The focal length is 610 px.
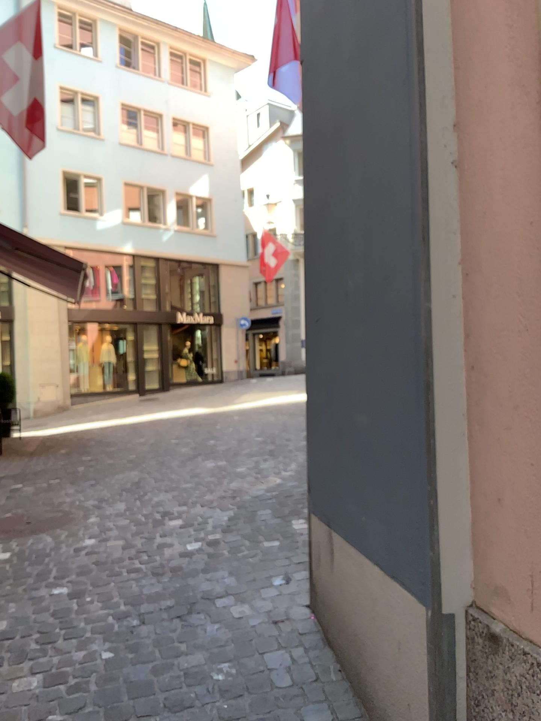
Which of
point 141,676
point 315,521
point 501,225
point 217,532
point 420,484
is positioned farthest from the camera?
point 217,532

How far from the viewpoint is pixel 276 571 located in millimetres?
2986

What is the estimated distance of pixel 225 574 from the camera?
3.01 metres

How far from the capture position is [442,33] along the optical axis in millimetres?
1560

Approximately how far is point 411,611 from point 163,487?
349cm

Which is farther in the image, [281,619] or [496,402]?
[281,619]

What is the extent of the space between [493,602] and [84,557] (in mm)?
2577

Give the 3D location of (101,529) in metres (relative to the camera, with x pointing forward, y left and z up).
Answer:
(3.90, 1.09, -1.10)

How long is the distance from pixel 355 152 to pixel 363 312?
0.52 meters

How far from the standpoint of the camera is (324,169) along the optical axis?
7.38 feet

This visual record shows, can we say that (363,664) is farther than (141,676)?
No

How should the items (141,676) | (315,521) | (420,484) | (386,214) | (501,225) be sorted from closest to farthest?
(501,225) < (420,484) < (386,214) < (141,676) < (315,521)

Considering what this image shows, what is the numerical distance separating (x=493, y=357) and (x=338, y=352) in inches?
31.5

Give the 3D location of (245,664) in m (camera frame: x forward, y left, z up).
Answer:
(2.25, 0.10, -1.13)

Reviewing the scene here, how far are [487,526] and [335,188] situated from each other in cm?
124

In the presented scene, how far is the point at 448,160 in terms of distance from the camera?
1.56 meters

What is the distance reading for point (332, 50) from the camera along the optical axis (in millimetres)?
2131

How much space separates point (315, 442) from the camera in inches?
96.7

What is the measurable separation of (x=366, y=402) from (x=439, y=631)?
68cm

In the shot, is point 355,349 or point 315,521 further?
point 315,521

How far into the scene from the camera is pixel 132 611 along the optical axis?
270 centimetres

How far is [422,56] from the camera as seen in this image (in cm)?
157

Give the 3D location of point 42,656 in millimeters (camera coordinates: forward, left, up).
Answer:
(2395, 902, -1172)
